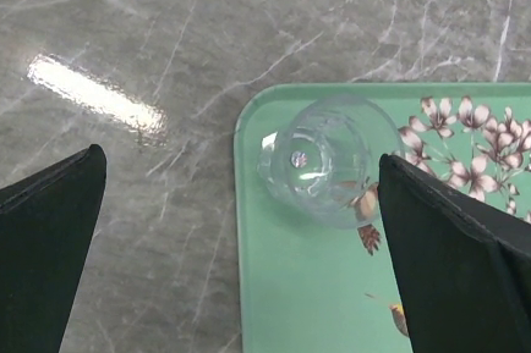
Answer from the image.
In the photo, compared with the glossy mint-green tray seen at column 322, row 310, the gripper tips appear higher.
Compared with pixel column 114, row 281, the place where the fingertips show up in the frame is higher.
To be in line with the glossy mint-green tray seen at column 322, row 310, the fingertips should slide 6 centimeters right.
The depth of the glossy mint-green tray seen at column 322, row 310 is 37 centimeters.
